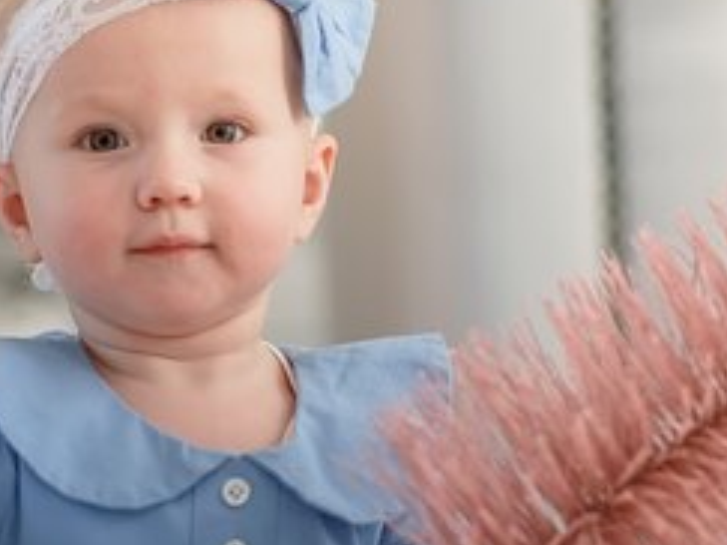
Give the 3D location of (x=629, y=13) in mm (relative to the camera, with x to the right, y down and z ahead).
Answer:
(179, -174, 1728)

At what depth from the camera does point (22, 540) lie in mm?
936

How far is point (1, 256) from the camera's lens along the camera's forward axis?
2.58 metres

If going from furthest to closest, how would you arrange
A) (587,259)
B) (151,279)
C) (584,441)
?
(587,259)
(151,279)
(584,441)

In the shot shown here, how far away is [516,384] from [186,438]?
0.22m

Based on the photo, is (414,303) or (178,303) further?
(414,303)

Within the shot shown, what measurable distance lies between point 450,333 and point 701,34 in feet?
0.87

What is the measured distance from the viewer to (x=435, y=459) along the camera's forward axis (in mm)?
772

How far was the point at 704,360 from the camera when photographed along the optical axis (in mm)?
762

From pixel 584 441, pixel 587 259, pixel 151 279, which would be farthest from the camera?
pixel 587 259

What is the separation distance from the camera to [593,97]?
171 cm

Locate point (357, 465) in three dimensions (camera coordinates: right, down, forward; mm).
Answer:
(-2, 65, 855)

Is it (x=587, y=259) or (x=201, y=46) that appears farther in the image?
(x=587, y=259)

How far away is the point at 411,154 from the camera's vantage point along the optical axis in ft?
5.73

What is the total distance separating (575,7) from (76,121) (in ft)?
2.70

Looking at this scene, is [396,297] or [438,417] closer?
[438,417]

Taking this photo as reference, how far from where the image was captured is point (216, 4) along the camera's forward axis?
949 millimetres

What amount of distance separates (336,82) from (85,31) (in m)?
0.10

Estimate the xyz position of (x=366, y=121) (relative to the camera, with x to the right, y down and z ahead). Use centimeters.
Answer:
(0, -11, 181)

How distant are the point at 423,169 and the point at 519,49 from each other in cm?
11

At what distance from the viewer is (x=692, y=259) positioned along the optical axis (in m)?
0.79

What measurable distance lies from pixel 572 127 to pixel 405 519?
0.93 metres

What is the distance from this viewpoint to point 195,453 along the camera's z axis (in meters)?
0.95
